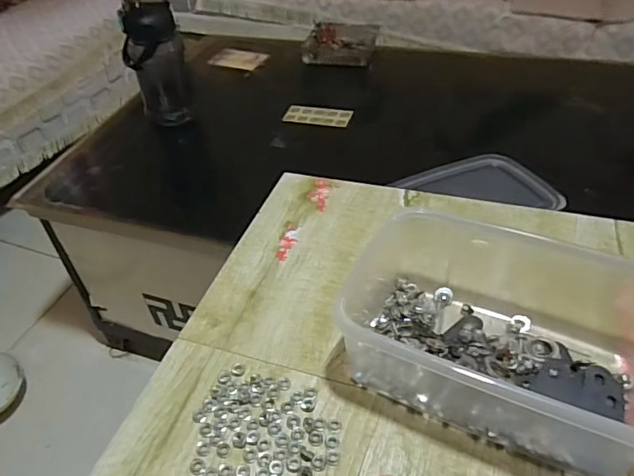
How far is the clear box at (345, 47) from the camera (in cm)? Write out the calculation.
Edge pixels: (303, 43), (375, 48)
True span ~ 16.4 cm
Span in pixels = sqrt((375 - 303)**2 + (48 - 43)**2) = 72 px
Focal length ~ 500 px
Depth = focal length * true span / span in pixels = 500 * 16.4 / 72 = 113.9 cm
